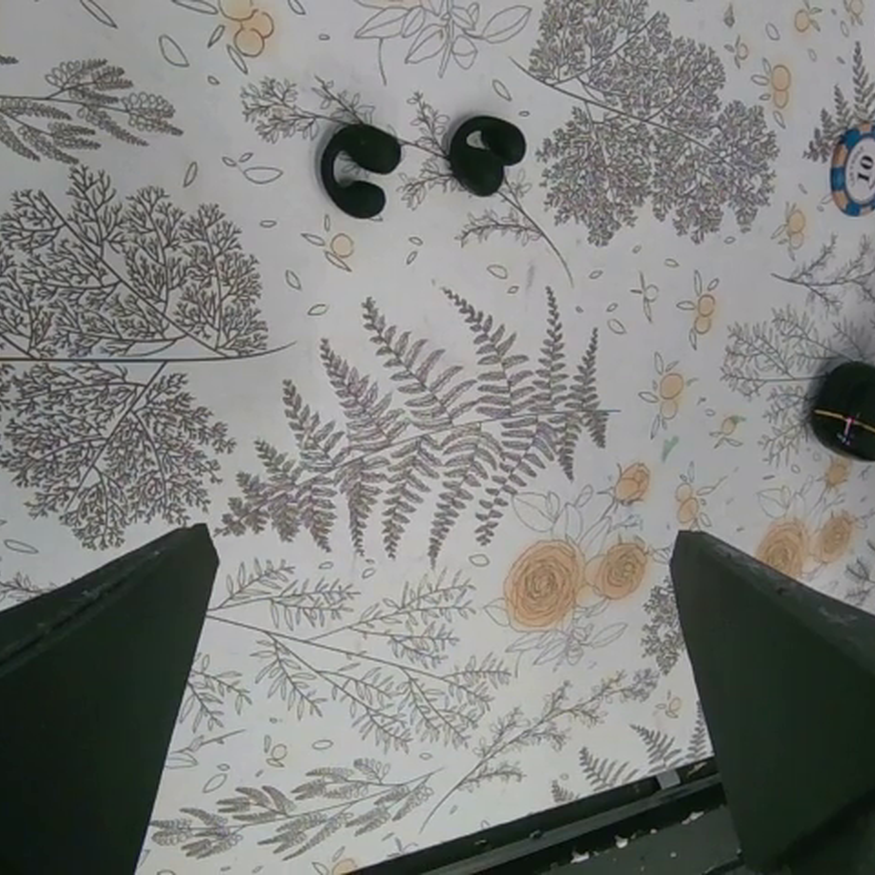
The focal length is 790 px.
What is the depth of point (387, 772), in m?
0.31
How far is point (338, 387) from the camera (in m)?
0.26
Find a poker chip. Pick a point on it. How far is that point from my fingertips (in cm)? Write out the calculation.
Where the fingertips would meet: at (438, 544), depth ≈ 14.9 cm
Poker chip: at (863, 174), depth ≈ 35.2 cm
Ahead = object depth - fingertip depth = 35.2 - 14.9 = 20.3 cm
Right of the fingertips ≈ 18.9 cm
Down from the fingertips ≈ -14.2 cm
Distance = √(ahead² + right² + down²) = √(20.3² + 18.9² + (-14.2)²) = 31.2 cm
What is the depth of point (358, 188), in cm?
23.9
